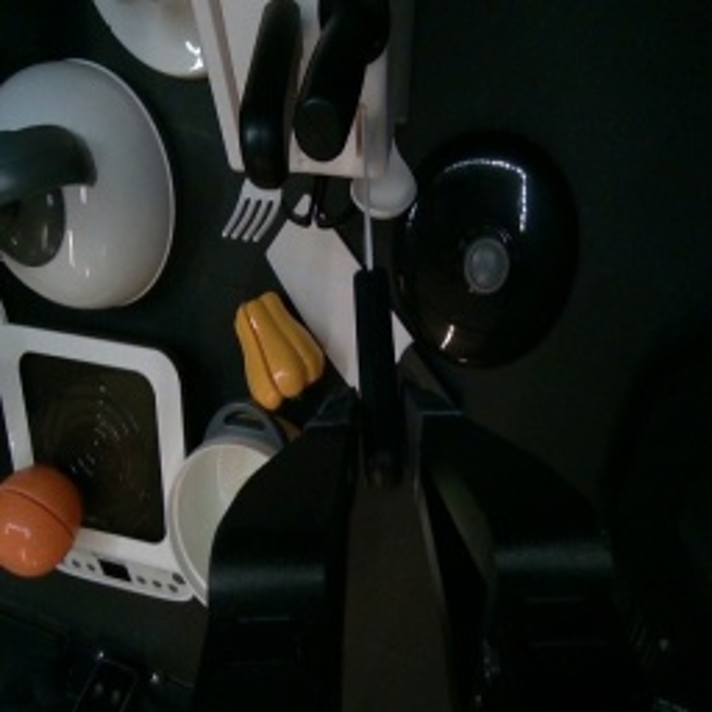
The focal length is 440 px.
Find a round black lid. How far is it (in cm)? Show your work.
Position in the image: (479, 251)
Opposite edges: (393, 250), (577, 250)
Apparent size = 577 - 393 = 184 px
True size ≈ 10.8 cm
Distance = focal length * true size / apparent size = 440 * 10.8 / 184 = 25.8 cm
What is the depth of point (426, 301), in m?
0.28
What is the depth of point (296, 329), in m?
0.29
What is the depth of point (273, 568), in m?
0.07
